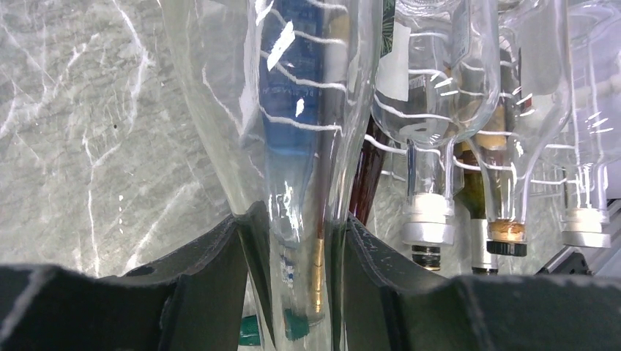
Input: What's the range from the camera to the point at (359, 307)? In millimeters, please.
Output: 87 millimeters.
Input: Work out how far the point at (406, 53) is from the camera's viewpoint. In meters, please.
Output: 0.289 meters.
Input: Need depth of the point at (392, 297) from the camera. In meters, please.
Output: 0.054 meters.
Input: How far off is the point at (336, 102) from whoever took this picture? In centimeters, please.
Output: 12.7 centimeters.
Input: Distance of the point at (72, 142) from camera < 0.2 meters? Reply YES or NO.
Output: NO.
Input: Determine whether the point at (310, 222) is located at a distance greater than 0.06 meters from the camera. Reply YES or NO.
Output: YES.
